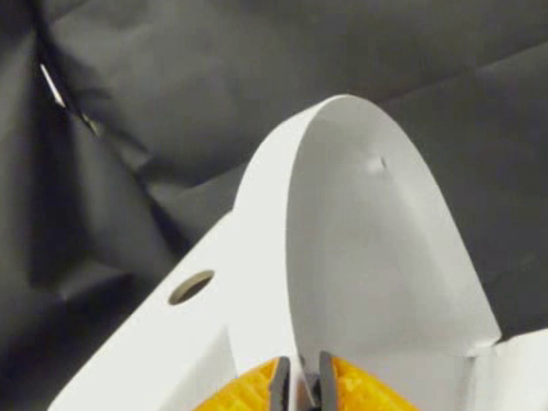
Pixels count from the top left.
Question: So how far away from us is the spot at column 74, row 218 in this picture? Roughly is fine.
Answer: Depth: 50 centimetres.

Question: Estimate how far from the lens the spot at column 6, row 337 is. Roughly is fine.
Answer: About 36 centimetres.

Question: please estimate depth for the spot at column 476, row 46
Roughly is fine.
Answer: I'd estimate 52 centimetres.

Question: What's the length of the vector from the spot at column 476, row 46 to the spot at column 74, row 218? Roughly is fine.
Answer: Around 58 centimetres, point to point.

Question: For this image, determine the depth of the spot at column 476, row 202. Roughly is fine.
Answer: Roughly 62 centimetres from the viewpoint.

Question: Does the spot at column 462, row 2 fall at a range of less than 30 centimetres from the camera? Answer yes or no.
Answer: No

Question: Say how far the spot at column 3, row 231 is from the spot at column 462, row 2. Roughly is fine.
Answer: Somewhere around 65 centimetres.

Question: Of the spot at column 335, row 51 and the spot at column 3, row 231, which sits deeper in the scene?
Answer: I think the spot at column 335, row 51.

